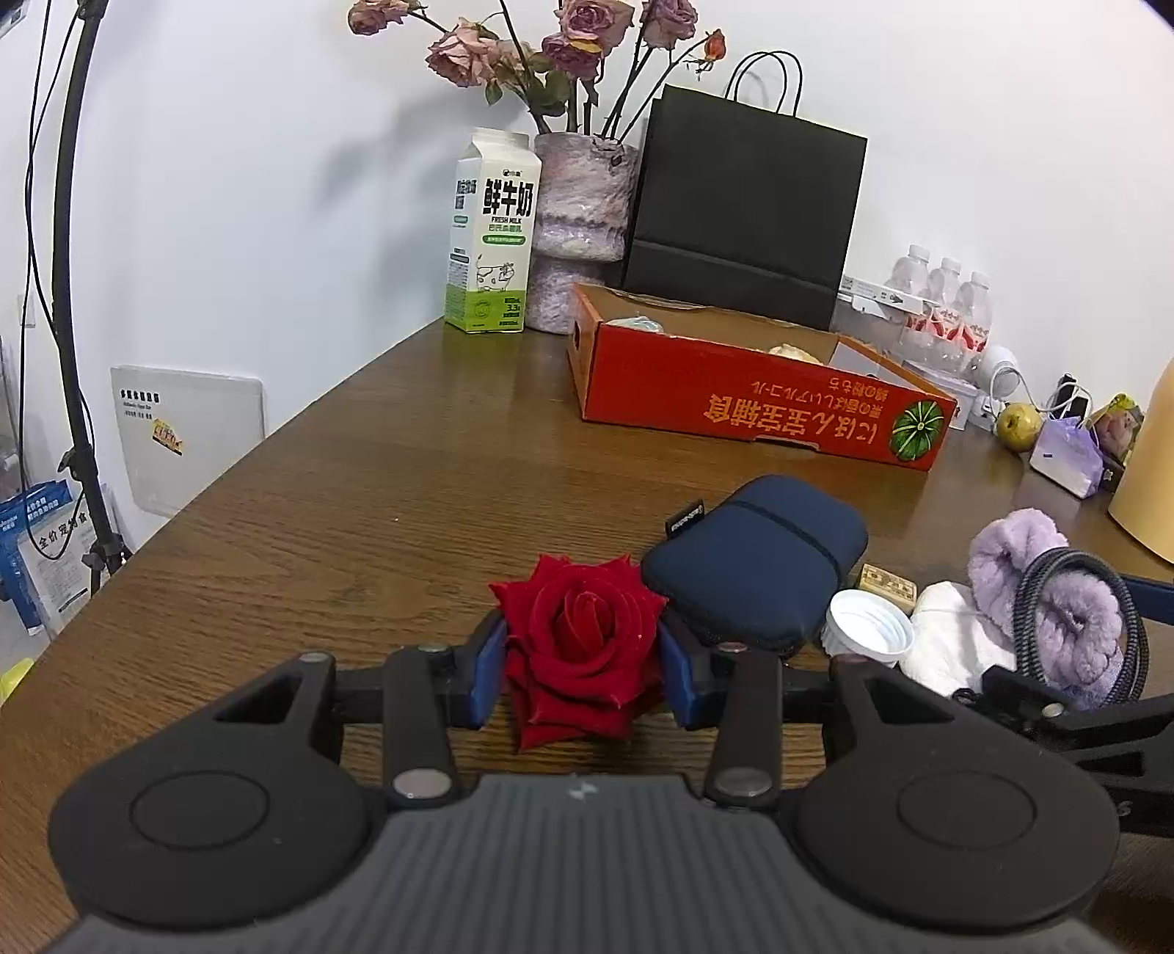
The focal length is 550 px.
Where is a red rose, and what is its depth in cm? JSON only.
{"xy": [580, 660], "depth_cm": 13.1}
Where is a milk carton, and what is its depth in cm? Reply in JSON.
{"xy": [495, 194], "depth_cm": 50.8}
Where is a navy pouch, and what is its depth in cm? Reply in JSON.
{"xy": [756, 571], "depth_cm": 20.0}
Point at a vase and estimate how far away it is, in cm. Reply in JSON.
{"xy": [588, 173], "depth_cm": 52.6}
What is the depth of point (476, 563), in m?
0.224
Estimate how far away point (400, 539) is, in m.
0.231
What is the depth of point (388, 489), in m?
0.266
